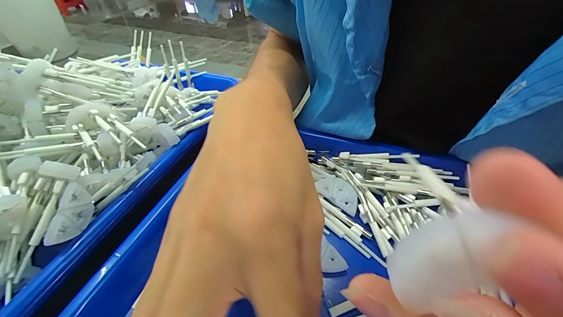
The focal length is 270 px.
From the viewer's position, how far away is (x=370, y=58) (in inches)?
7.75

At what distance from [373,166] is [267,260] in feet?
0.503

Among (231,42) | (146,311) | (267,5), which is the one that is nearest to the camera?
(146,311)

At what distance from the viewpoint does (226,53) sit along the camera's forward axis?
2.123 metres

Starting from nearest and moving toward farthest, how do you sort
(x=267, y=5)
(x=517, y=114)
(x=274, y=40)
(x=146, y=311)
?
(x=146, y=311), (x=517, y=114), (x=267, y=5), (x=274, y=40)

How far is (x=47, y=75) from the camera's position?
0.222m

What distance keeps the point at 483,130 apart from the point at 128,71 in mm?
323

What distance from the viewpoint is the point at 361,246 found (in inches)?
7.59

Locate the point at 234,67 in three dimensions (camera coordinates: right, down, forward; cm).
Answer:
(-34.5, -67.2, 198.7)

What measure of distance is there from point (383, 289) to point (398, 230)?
13.2 cm

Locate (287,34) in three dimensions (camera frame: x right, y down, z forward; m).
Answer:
(0.006, -0.135, 0.294)

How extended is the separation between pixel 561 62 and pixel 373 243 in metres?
0.140

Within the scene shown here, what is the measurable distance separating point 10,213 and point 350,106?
9.74 inches

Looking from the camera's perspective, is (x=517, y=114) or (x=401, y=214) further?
(x=401, y=214)

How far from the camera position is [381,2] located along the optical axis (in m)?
0.173

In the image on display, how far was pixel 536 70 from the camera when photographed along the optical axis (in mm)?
132

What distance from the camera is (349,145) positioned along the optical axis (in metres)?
0.239

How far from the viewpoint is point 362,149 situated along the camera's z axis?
0.781 feet

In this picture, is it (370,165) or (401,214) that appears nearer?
(401,214)

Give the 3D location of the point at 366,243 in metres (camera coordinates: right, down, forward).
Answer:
(0.061, 0.061, 0.194)

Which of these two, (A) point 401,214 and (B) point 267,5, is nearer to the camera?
(A) point 401,214

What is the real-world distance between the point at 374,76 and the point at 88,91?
0.803 ft

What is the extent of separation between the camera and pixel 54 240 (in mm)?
165
